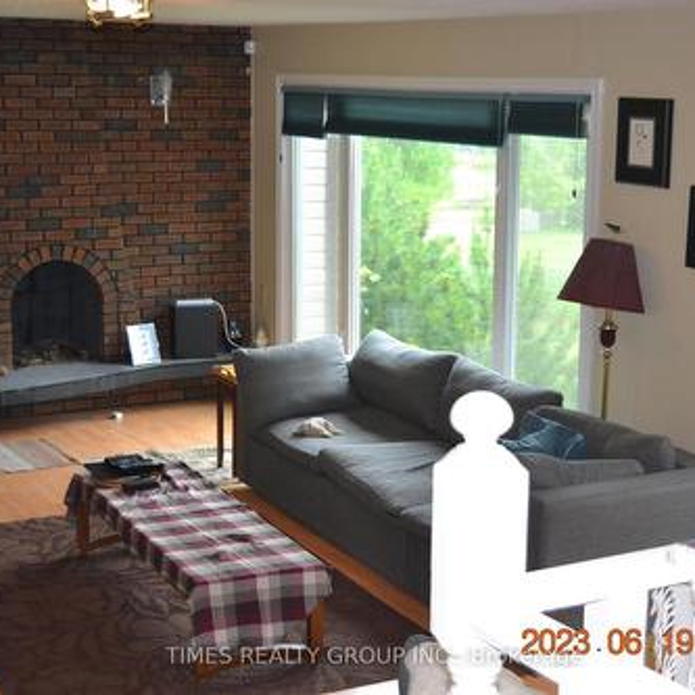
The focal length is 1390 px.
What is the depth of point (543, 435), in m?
5.535
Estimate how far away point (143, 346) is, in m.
8.672
